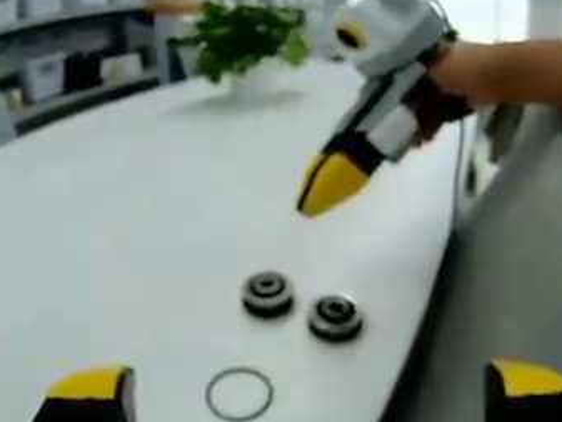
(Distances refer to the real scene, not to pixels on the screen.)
Work out how far the spot at (506, 247) is from the spot at (72, 105). -> about 289.2 centimeters
distance from camera to the spot at (292, 144)? -> about 64.5 centimeters
What's the range from the camera to the spot at (57, 32)? -> about 207.2 centimeters
What's the distance from my viewpoint to the spot at (105, 87)? -> about 215.9 centimeters
Depth reading at the spot at (72, 105)? -> about 233.7 centimeters
The spot at (105, 87) and the spot at (190, 327): distance? -> about 240.8 centimeters
Give me the depth of the spot at (190, 327). -> about 27.3 centimeters
